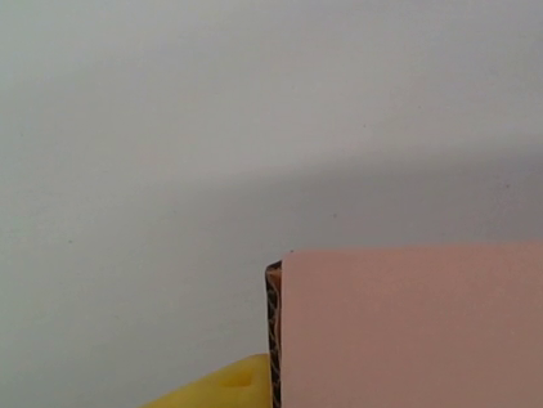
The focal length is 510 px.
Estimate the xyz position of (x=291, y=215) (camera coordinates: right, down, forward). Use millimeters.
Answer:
(8, 4, 192)

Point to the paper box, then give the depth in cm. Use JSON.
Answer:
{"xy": [487, 376], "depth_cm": 6.1}

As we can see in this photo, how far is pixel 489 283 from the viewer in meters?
0.070

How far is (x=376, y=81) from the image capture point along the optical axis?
0.697ft

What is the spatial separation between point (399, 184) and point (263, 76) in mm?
79

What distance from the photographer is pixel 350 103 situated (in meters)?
0.210

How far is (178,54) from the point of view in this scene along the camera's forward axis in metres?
0.238

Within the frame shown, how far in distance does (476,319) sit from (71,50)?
0.242 m

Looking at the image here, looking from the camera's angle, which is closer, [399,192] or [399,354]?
[399,354]

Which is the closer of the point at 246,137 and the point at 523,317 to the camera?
the point at 523,317

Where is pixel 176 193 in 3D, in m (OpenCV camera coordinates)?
(-0.038, -0.004, 0.204)

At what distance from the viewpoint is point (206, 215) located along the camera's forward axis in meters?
0.197

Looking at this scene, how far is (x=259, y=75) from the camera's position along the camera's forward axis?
0.224 metres

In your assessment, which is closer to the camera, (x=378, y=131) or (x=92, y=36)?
(x=378, y=131)

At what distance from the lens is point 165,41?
0.243 meters

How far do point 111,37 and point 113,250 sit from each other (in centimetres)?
11.5

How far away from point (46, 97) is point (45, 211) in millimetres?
62

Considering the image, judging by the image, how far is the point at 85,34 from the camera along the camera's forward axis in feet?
0.835
